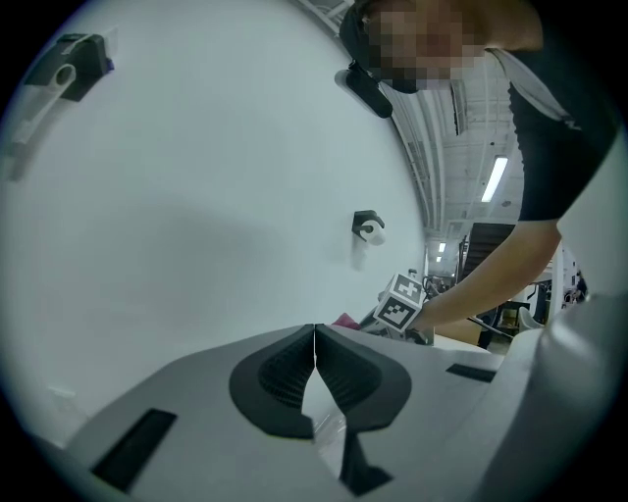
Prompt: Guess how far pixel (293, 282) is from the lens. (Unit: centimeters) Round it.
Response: 44 centimeters

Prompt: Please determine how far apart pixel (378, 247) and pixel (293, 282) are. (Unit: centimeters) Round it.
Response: 69 centimeters

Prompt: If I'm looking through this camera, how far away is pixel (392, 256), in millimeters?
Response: 1192 millimeters

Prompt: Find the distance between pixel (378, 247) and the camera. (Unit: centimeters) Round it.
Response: 91 centimeters

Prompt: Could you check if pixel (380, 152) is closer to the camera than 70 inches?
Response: Yep

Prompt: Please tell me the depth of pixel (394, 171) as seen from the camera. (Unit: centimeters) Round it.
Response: 122 centimeters

